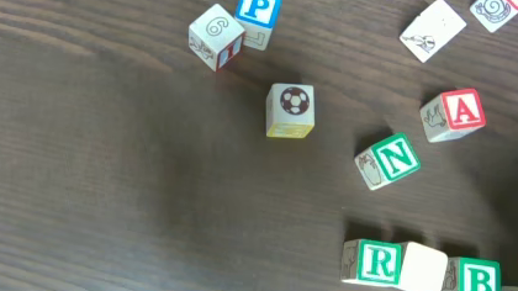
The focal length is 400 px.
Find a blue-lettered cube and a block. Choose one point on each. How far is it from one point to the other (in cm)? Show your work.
Blue-lettered cube: pixel (260, 3), depth ≈ 29.6 cm
Block: pixel (438, 24), depth ≈ 30.7 cm
Difference in the image plane ≈ 13.9 cm
Depth difference = 30.7 - 29.6 = 1.1 cm
Distance = sqrt(difference in the image plane^2 + depth difference^2) = sqrt(13.9^2 + 1.1^2) = 13.9 cm
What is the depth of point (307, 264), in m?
0.294
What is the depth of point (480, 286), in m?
0.271
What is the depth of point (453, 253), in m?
0.305
